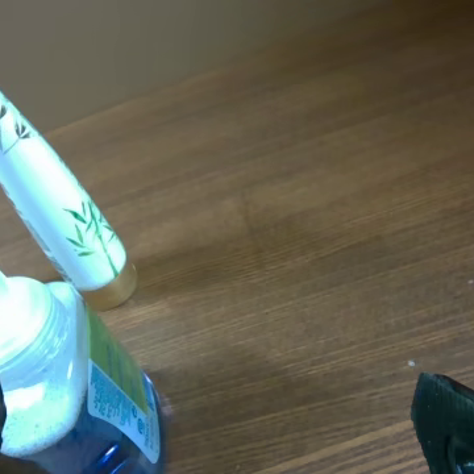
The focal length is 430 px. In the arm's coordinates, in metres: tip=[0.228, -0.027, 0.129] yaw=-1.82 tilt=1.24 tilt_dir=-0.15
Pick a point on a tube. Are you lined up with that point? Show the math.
Tube: at (34, 184)
Where the gripper would land if lowered straight down: below the image
Offset right in the image ≈ -0.120 m
Offset up in the image ≈ 0.151 m
Image right, in the arm's axes = (cos(yaw), sin(yaw)) = (cos(-1.82), sin(-1.82)) = (-0.247, -0.969)
Image up, in the arm's axes = (-sin(yaw), cos(yaw)) = (0.969, -0.247)
Move = offset right * image right + offset up * image up = -0.120 * (-0.247, -0.969) + 0.151 * (0.969, -0.247) = (0.176, 0.079) m
Target = tip + move = (0.228, -0.027) + (0.176, 0.079) = (0.404, 0.052) m
Distance to move = sqrt(0.176^2 + 0.079^2) = 0.193 m
Lined up (within 0.02 m)? 0.193 >= 0.02, so no
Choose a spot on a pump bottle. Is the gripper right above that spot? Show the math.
Pump bottle: at (66, 382)
Where the gripper would land if lowered straight down: below the image
Offset right in the image ≈ -0.067 m
Offset up in the image ≈ 0.028 m
Image right, in the arm's axes = (cos(yaw), sin(yaw)) = (cos(-1.82), sin(-1.82)) = (-0.247, -0.969)
Image up, in the arm's axes = (-sin(yaw), cos(yaw)) = (0.969, -0.247)
Move = offset right * image right + offset up * image up = -0.067 * (-0.247, -0.969) + 0.028 * (0.969, -0.247) = (0.044, 0.058) m
Target = tip + move = (0.228, -0.027) + (0.044, 0.058) = (0.272, 0.031) m
Distance to move = sqrt(0.044^2 + 0.058^2) = 0.073 m
Lined up (within 0.02 m)? 0.073 >= 0.02, so no
